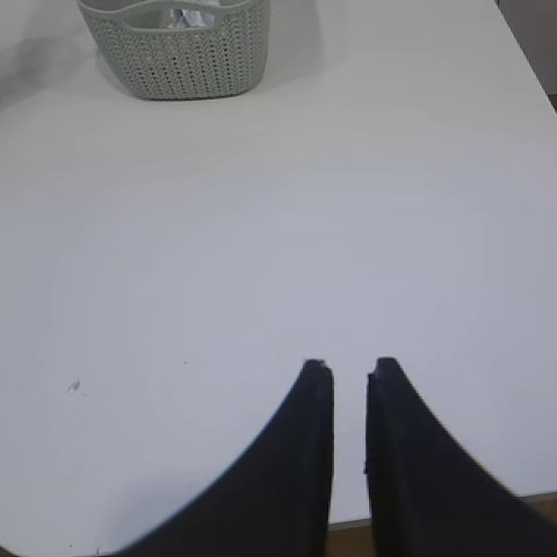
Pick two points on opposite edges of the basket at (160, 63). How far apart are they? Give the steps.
Actual span ≈ 13.3 cm
Edges: (100, 49), (266, 49)
Apparent span = 266 − 100 = 166 px
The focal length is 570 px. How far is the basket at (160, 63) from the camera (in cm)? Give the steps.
Depth = focal length × actual span ÷ apparent span = 570 × 13.3 ÷ 166 = 45.7 cm
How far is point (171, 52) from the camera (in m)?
0.459
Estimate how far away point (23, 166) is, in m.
0.455
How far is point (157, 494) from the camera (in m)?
0.312
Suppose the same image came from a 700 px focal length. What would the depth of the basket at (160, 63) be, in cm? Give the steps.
Depth = focal length × actual span ÷ apparent span = 700 × 13.3 ÷ 166 = 56.1 cm
